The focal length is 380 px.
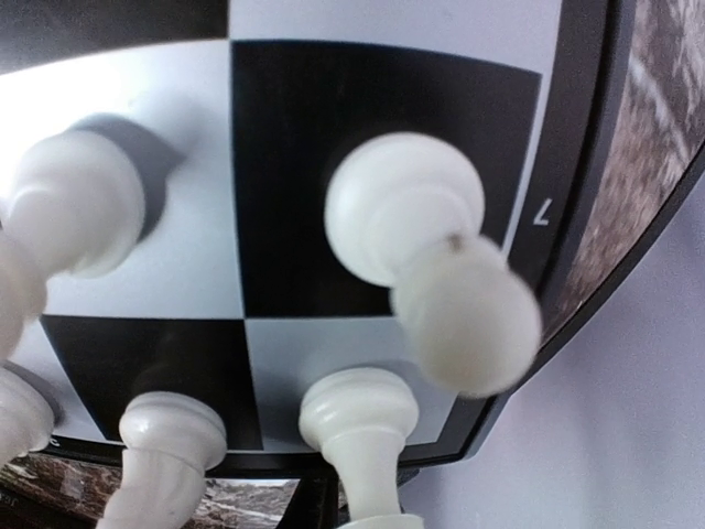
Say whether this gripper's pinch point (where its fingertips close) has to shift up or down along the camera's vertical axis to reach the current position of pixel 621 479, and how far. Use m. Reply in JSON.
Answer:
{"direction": "down", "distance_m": 0.029}

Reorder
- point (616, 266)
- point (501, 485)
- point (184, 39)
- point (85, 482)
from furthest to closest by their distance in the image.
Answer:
point (501, 485) > point (85, 482) > point (616, 266) > point (184, 39)

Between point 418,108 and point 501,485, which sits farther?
point 501,485

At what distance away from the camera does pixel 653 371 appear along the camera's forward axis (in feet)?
0.35

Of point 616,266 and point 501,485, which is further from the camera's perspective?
point 501,485

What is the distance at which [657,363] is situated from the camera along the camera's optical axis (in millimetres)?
108

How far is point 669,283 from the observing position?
0.373ft

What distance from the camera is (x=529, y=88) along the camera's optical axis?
32 millimetres

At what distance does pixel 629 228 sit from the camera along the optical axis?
6.4 centimetres

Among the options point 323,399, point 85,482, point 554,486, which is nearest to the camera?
point 323,399

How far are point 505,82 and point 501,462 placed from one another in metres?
0.17

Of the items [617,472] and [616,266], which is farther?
[617,472]

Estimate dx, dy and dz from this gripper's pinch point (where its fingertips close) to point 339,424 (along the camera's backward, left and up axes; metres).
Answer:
(0.047, 0.001, 0.031)

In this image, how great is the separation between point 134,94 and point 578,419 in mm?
175

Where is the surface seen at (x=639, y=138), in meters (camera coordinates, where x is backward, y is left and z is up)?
(-0.053, -0.056, 0.024)

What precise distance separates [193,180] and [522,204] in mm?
35

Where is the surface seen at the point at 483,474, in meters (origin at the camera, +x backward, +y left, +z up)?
(-0.158, -0.069, -0.103)

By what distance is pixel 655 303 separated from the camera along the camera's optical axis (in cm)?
11.7

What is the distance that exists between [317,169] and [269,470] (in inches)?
2.10

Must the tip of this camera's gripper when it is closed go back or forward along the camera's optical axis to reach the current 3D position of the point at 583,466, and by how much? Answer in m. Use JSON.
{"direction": "forward", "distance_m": 0.023}

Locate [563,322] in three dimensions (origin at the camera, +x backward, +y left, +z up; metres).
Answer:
(-0.078, -0.052, -0.013)

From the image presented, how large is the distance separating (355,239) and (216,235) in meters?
0.01

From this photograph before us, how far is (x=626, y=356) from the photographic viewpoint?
12.1cm

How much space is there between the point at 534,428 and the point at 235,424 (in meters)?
0.15

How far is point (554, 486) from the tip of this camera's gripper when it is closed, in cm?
10.3

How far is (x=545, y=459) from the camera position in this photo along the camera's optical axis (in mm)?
134

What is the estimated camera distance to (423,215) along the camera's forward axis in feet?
0.10
